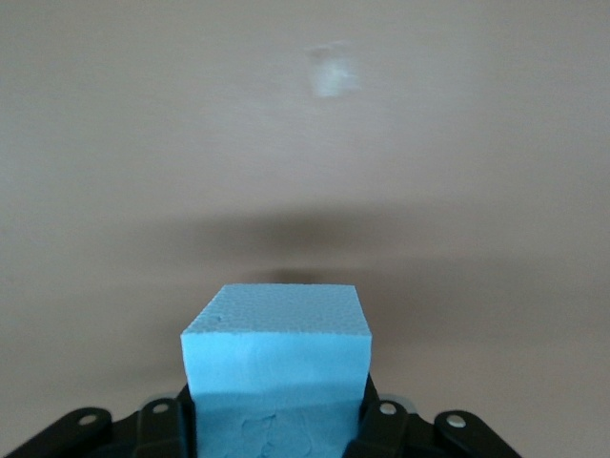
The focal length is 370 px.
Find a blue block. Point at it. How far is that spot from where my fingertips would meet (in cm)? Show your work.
Where the fingertips would meet: pixel (284, 372), depth ~ 16.4 cm
Blue block: pixel (276, 355), depth ~ 11.8 cm
Ahead = object depth - fingertip depth = 11.8 - 16.4 = -4.6 cm
Right of the fingertips ~ 0.0 cm
Down from the fingertips ~ -2.3 cm
Total distance = sqrt(ahead**2 + right**2 + down**2) = sqrt((-4.6)**2 + 0.0**2 + (-2.3)**2) = 5.1 cm
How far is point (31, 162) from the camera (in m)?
0.229
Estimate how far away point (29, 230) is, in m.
0.238
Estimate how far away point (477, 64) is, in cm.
21.9
